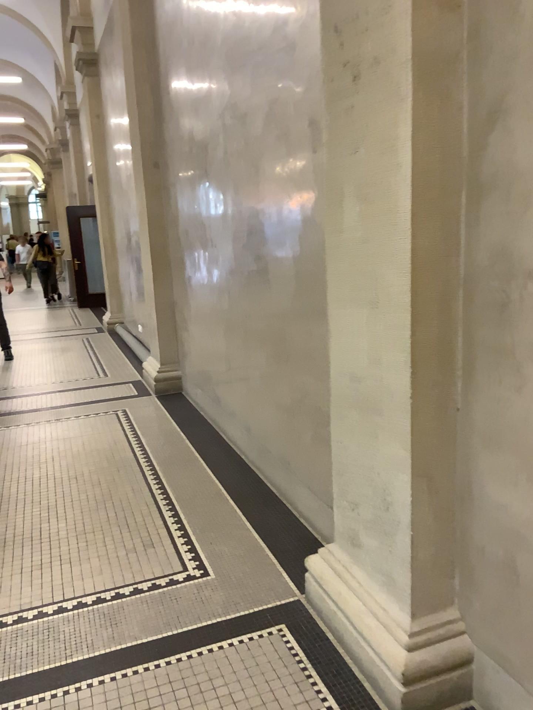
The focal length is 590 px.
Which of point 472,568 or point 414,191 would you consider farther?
point 472,568

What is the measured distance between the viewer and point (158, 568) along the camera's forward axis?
278 centimetres

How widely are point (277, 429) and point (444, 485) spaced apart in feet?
5.20

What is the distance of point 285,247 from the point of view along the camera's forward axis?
2.98m

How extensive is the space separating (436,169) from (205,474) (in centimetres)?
268

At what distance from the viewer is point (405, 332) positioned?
174 centimetres

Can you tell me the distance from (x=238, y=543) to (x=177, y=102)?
3323 mm

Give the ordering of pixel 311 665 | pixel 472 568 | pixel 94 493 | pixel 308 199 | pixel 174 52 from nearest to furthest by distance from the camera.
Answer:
pixel 472 568
pixel 311 665
pixel 308 199
pixel 94 493
pixel 174 52

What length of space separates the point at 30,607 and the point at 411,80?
2.47 meters

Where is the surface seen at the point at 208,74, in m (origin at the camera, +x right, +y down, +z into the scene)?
(-0.39, -1.81, 3.85)

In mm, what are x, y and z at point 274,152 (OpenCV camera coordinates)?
(36, -1000, 2955)

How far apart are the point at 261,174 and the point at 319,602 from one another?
2.12 meters

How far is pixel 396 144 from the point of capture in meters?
1.66

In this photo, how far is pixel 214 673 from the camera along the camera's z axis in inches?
82.5

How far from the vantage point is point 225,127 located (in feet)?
11.9

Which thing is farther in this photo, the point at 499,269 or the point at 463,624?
the point at 463,624

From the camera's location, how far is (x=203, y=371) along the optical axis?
495 centimetres

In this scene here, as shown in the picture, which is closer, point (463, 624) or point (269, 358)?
point (463, 624)

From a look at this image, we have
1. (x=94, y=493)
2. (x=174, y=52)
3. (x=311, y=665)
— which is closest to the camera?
(x=311, y=665)

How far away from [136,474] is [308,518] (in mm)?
1332

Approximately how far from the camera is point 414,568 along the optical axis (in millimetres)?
1879

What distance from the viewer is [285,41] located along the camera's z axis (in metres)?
2.65

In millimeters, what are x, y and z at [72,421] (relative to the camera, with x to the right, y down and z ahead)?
(-1639, 577, 4973)
